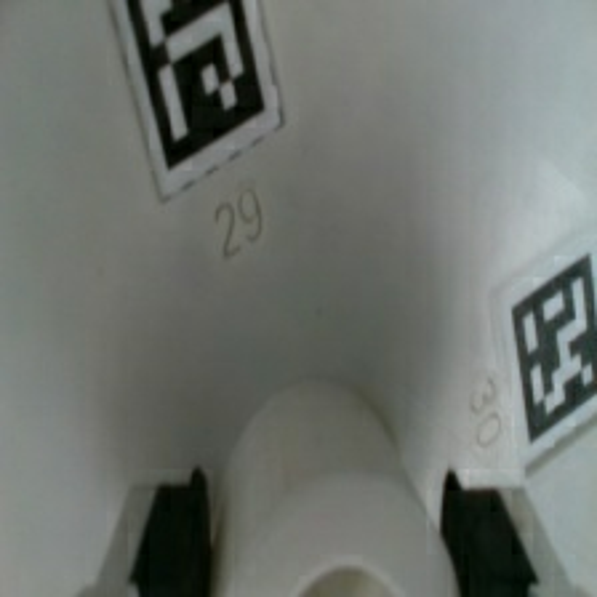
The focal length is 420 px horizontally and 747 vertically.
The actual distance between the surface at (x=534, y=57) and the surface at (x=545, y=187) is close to 1.8 centimetres.
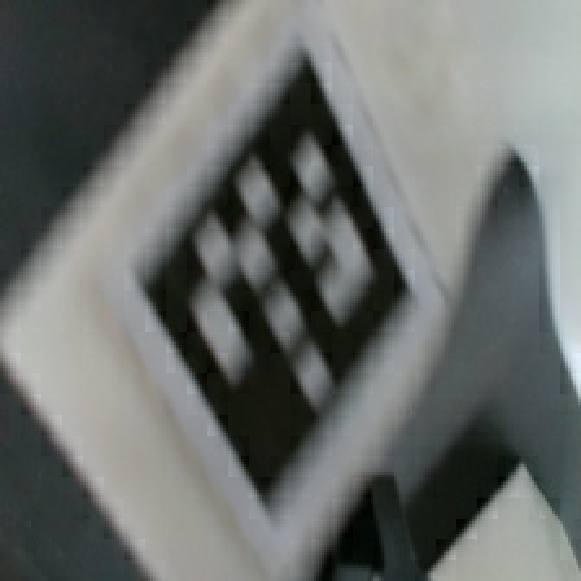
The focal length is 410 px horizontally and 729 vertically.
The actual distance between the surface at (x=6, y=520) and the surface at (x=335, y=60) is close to 13.5 centimetres.
